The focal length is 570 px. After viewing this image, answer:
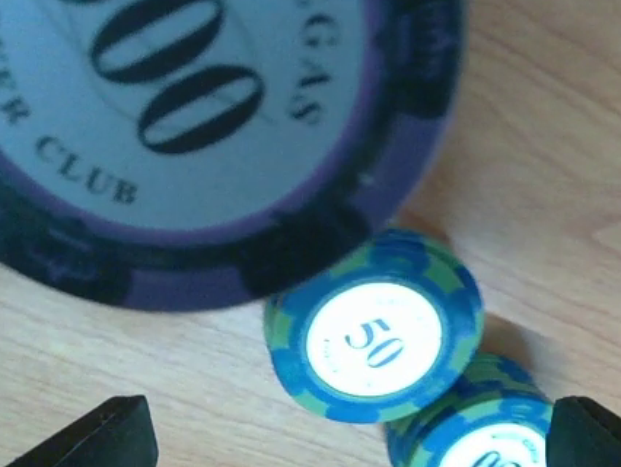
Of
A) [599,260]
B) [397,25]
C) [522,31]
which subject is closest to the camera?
[397,25]

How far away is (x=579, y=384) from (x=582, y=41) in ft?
0.274

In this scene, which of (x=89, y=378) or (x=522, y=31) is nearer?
(x=522, y=31)

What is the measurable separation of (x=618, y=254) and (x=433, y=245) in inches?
1.94

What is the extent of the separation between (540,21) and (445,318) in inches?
2.34

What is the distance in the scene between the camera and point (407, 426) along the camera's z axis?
0.411 feet

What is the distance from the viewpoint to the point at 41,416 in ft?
0.429

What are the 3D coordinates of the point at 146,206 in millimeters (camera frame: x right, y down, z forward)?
(-12, -2, 41)

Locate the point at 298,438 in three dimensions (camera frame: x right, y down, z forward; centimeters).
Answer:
(-0.3, 4.9, 13.9)

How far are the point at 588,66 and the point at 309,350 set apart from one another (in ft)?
0.255

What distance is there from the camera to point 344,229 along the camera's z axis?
0.042 metres

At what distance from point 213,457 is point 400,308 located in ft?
0.213

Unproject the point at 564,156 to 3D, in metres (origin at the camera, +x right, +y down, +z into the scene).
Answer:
(0.053, -0.016, 0.115)

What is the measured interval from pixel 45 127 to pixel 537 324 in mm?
120

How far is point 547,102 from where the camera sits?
0.111 metres

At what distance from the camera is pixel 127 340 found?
12.5 cm

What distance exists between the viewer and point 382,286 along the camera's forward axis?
105mm

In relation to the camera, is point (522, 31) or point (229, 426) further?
point (229, 426)

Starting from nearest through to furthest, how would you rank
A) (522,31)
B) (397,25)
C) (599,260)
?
(397,25)
(522,31)
(599,260)

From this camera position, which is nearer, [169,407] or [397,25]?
[397,25]

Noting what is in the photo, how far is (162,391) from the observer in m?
0.131

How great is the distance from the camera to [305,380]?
0.363ft

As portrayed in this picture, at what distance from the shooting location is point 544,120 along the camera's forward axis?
11.2cm
